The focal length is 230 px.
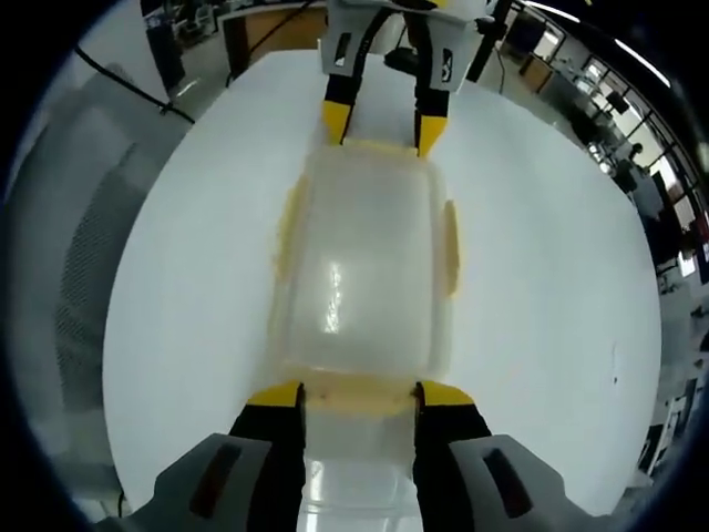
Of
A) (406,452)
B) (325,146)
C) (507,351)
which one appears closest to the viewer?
(406,452)

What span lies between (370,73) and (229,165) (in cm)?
24.0

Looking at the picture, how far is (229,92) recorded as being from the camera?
0.681 feet

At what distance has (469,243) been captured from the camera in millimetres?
168

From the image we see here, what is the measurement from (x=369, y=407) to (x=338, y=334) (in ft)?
0.153

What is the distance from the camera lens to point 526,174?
21.4cm

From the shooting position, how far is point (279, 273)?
0.143 metres

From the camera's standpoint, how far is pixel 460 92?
26.0 cm

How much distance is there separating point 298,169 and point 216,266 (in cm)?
9.8

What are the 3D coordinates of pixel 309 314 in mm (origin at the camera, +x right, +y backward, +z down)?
(-29, -137, 25)

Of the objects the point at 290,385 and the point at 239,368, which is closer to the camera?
the point at 290,385

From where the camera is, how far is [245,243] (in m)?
0.148

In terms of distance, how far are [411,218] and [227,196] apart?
0.144 metres

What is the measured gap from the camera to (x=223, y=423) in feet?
0.358

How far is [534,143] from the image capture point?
0.251m

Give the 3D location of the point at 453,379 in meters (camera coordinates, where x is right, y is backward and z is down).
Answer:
(0.063, -0.135, 0.071)

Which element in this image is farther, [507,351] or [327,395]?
[507,351]

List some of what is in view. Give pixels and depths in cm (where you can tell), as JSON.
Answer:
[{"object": "mesh chair", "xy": [83, 255]}, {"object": "table", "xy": [554, 288], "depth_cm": 16.9}]
